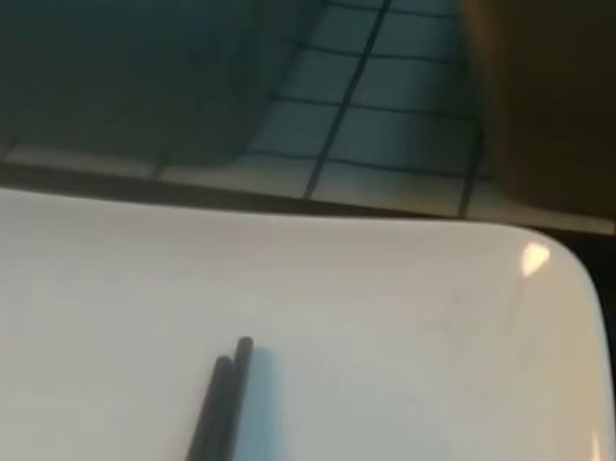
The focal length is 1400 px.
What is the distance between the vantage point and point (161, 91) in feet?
1.458

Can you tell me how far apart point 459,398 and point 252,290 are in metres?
0.071

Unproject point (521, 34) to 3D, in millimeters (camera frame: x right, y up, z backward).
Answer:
(58, 54, -386)

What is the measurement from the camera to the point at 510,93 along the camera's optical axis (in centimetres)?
40.7

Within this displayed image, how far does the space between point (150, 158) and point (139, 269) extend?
7.9cm

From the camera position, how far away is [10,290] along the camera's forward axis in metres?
0.393

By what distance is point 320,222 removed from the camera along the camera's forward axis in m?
0.397

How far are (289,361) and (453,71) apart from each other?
187 millimetres

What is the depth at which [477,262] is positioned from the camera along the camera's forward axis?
1.248 feet

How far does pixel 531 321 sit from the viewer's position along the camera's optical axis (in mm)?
363

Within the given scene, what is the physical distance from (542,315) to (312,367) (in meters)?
0.061

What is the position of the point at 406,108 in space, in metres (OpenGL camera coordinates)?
(0.034, 0.042, -0.495)

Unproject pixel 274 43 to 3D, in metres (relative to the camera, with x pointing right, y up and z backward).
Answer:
(-0.010, 0.059, -0.462)

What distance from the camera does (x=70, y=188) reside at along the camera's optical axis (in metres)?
0.447

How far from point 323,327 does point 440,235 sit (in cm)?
4.2

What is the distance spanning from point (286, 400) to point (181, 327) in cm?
4.1

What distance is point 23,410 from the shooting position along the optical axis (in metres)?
0.354

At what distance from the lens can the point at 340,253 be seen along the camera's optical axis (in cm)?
39.2
